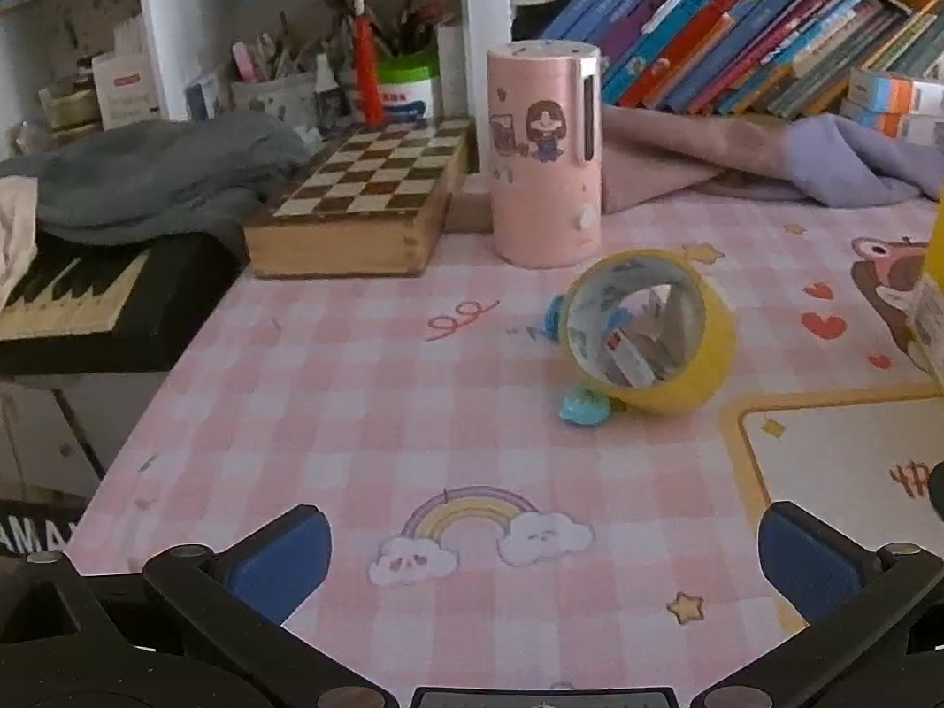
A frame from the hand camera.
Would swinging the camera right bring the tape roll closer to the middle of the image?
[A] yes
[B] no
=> A
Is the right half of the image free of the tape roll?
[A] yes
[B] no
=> B
